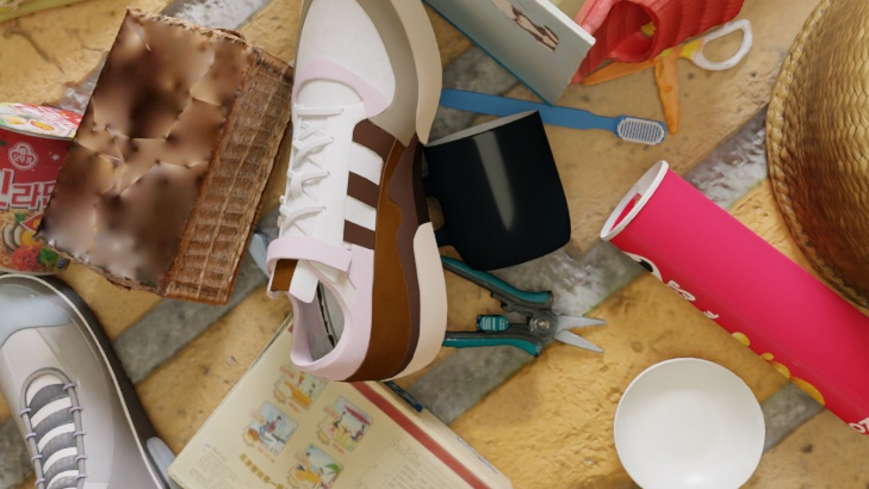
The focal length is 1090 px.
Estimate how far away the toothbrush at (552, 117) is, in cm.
79.7
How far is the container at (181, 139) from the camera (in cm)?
77.1
